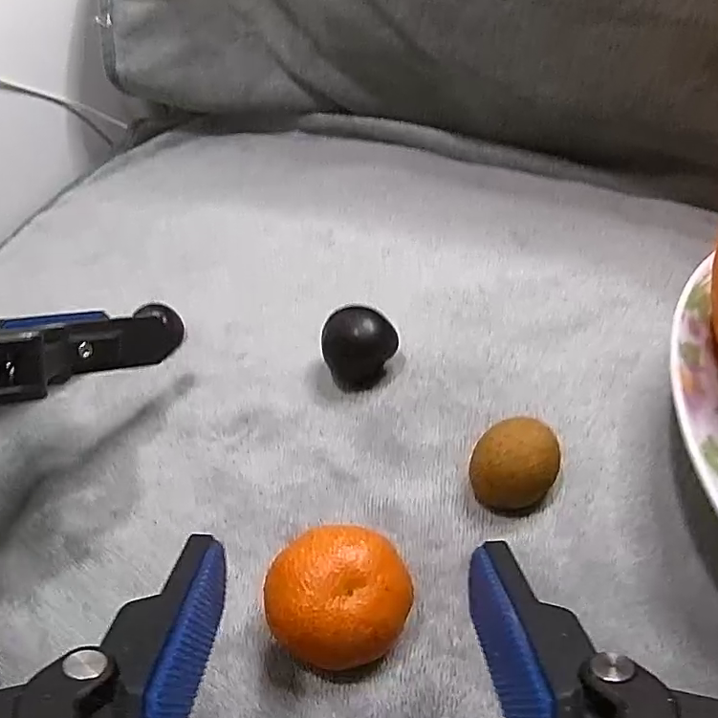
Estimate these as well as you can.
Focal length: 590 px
Question: The mandarin at pixel (340, 596) — how wide is it in reality? [millimeters] Format: JSON
Answer: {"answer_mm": 37}

Question: Can you estimate how far the small brown fruit at pixel (515, 462) is from the mandarin at pixel (340, 596)? [millimeters] Format: JSON
Answer: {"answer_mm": 61}

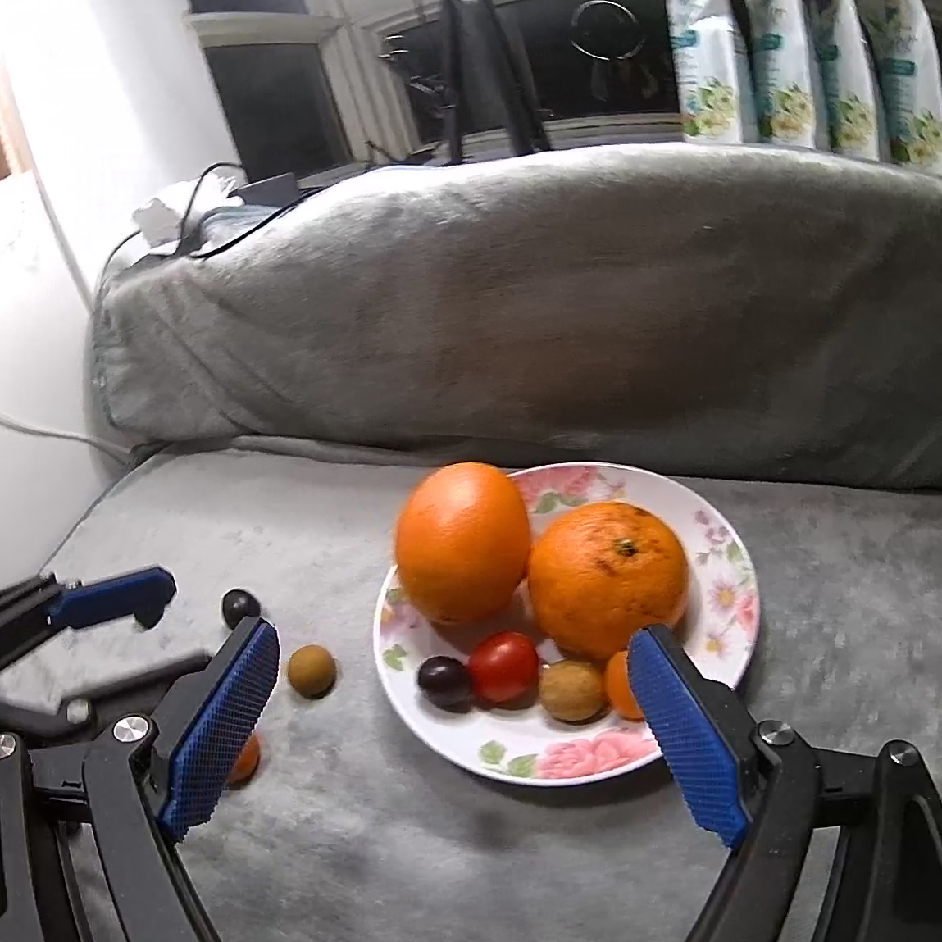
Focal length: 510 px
Question: The dark grape at pixel (444, 684) — how wide is it in reality? [millimeters] Format: JSON
Answer: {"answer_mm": 23}

Question: Can you estimate how far the red tomato at pixel (504, 667) is from the dark grape at pixel (444, 684)? [millimeters] Format: JSON
Answer: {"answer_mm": 27}

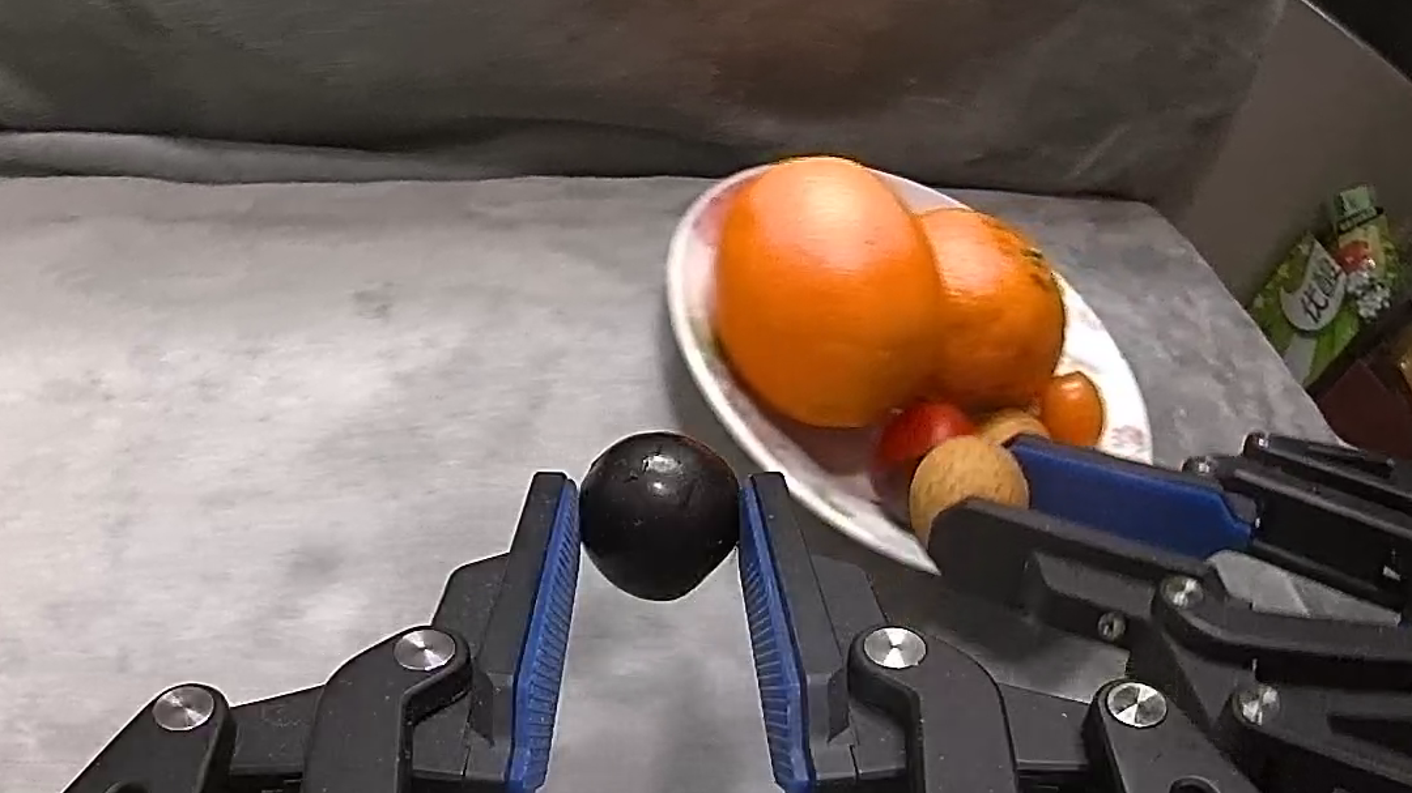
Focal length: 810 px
Question: The dark round fruit at pixel (656, 516) — how wide is it in reality? [millimeters] Format: JSON
Answer: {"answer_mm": 27}

Question: Can you estimate how far the dark round fruit at pixel (656, 516) is from the grey blanket at pixel (153, 363)? [millimeters] Format: JSON
Answer: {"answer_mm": 165}

